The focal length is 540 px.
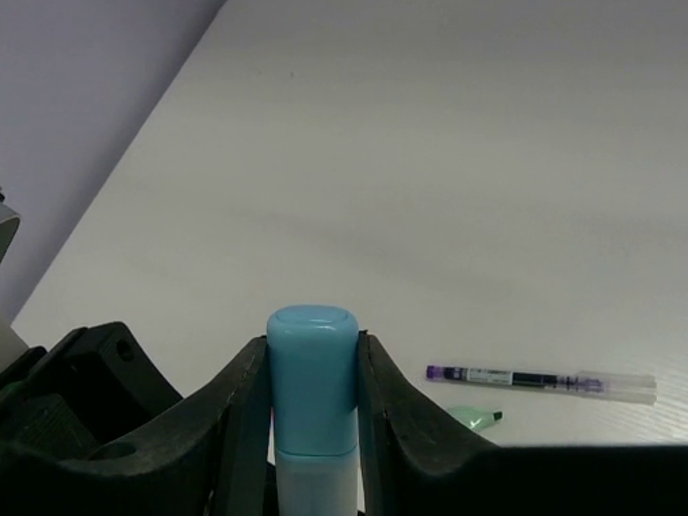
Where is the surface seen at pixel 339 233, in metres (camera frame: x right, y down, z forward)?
(-0.004, -0.021, 0.464)

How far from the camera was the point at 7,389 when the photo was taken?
5.21 inches

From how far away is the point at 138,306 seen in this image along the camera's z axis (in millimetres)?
506

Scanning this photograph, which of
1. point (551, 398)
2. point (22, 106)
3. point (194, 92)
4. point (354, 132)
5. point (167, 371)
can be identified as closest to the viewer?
point (551, 398)

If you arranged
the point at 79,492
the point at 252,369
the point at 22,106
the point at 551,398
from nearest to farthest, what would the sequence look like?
the point at 79,492, the point at 252,369, the point at 551,398, the point at 22,106

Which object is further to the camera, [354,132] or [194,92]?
[194,92]

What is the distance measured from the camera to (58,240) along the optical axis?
0.618 meters

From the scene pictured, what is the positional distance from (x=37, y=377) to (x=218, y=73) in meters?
0.564

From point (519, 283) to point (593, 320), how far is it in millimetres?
55

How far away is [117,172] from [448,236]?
15.99 inches

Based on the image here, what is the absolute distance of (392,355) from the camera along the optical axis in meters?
0.393

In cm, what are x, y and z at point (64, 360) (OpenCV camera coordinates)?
(-8.1, 3.0, 15.2)

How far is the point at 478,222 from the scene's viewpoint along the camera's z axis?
1.383 ft

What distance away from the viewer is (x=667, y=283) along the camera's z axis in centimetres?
35.0

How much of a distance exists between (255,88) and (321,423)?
20.84 inches

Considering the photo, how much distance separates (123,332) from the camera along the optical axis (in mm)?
168

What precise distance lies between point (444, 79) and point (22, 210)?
1.526ft

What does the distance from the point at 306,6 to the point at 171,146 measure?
234mm

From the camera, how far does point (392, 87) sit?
528 mm

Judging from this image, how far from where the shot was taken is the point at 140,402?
0.157 m

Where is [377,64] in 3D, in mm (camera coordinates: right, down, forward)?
(34, -196, 552)

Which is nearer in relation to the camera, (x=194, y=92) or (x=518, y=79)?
(x=518, y=79)
